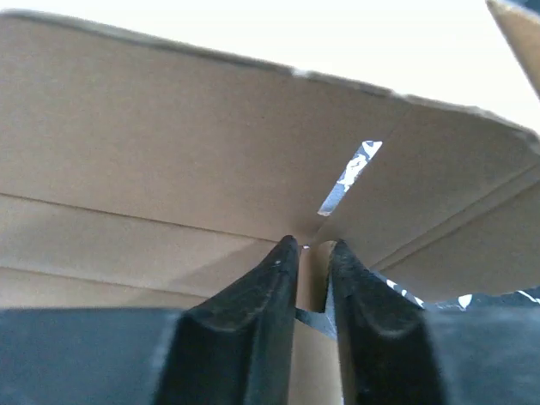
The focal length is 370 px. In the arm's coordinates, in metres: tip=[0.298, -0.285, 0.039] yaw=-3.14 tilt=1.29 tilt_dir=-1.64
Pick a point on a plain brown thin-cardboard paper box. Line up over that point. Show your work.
Plain brown thin-cardboard paper box: at (160, 145)
Going straight down, the gripper lands at: (312, 246)
Error right in the picture: about -0.054 m
Error up in the picture: about 0.011 m
Picture right, in the arm's axes = (cos(yaw), sin(yaw)) = (cos(-3.14), sin(-3.14)) = (-1.000, -0.002)
Picture up, in the arm's axes = (-sin(yaw), cos(yaw)) = (0.002, -1.000)
Move = error right * picture right + error up * picture up = -0.054 * (-1.000, -0.002) + 0.011 * (0.002, -1.000) = (0.054, -0.011) m
Goal = tip + move = (0.298, -0.285) + (0.054, -0.011) = (0.352, -0.296) m
Length of the move = sqrt(0.054^2 + (-0.011)^2) = 0.055 m
Lined up before the move (within 0.02 m)? 0.055 >= 0.02, so no
